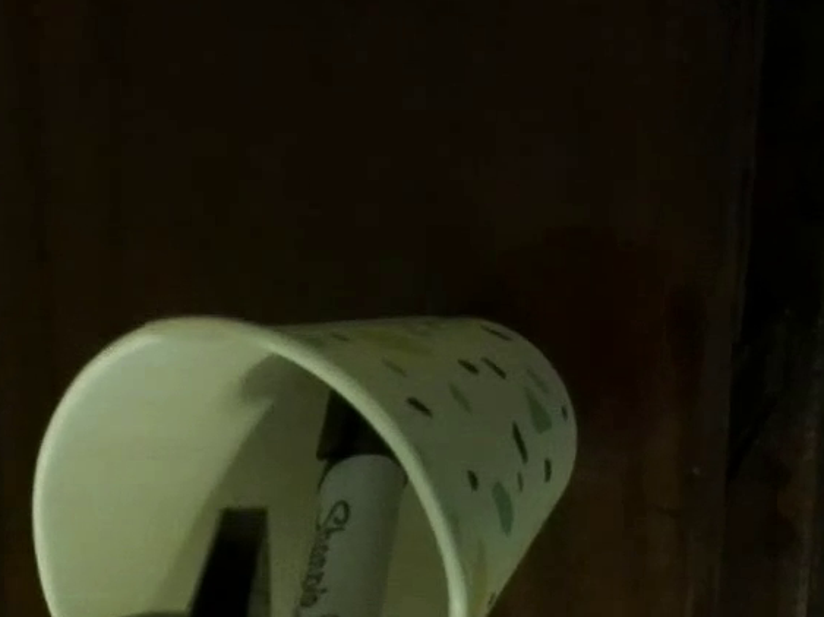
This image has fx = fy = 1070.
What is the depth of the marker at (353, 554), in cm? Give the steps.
Real size ~ 1.6 cm
Edge pixels: (310, 547), (388, 561)
Size in the image = sqrt((388 - 310)**2 + (561 - 547)**2) = 79 px
Depth = focal length * real size / size in the image = 1070 * 1.6 / 79 = 21.7 cm
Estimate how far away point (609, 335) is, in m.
0.265
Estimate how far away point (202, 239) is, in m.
0.324
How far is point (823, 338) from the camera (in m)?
0.469
